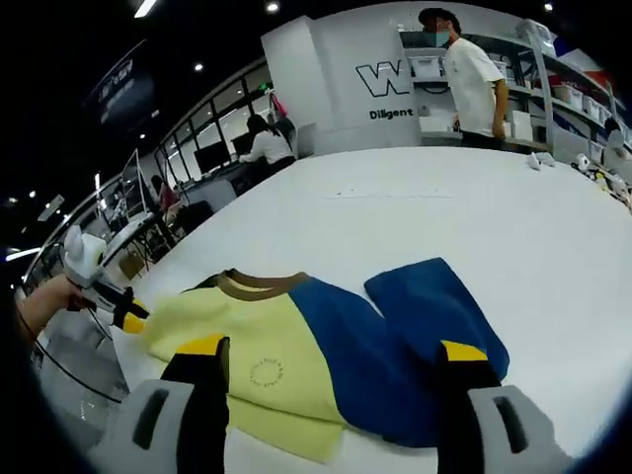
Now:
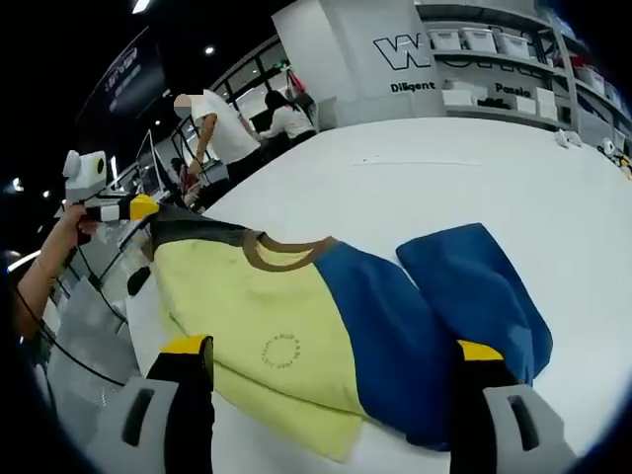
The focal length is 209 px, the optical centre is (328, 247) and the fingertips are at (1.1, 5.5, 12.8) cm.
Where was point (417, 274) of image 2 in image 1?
[382, 304]
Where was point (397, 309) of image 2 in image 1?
[367, 334]
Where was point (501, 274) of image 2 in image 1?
[458, 302]
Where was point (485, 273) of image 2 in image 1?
[443, 302]
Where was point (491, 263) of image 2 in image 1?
[449, 293]
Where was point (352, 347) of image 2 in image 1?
[328, 366]
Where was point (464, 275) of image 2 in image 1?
[424, 305]
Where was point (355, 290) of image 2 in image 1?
[328, 319]
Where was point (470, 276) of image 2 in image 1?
[430, 306]
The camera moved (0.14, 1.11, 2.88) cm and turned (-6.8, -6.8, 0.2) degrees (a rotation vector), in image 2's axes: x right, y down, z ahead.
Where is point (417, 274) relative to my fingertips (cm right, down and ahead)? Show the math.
In image 1: (382, 304)
Lens distortion: small
Without the rotation = (382, 304) rotated by (6.8, 6.8, -0.2) degrees = (408, 279)
Disparity in x = 408 - 417 = -9 px, too small to triangulate
Depth by eye: about 17.3 cm
Right of the camera: about 7.9 cm
Down from the camera: about 2.4 cm
Offset = (right, down, depth) - fingertips = (7.9, 2.4, 17.3) - (1.1, 5.5, 12.8) = (6.8, -3.1, 4.5) cm
If I closed now, would that point be between the fingertips? no
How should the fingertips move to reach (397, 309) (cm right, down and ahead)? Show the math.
In image 1: (367, 334)
Lens distortion: small
Without the rotation = (367, 334) rotated by (6.8, 6.8, -0.2) degrees = (391, 308)
Disparity in x = 391 - 397 = -6 px, too small to triangulate
Depth by eye: about 14.7 cm
Right of the camera: about 5.2 cm
Down from the camera: about 4.7 cm
Offset = (right, down, depth) - fingertips = (5.2, 4.7, 14.7) - (1.1, 5.5, 12.8) = (4.1, -0.8, 1.9) cm
If I closed now, would that point be between the fingertips? no
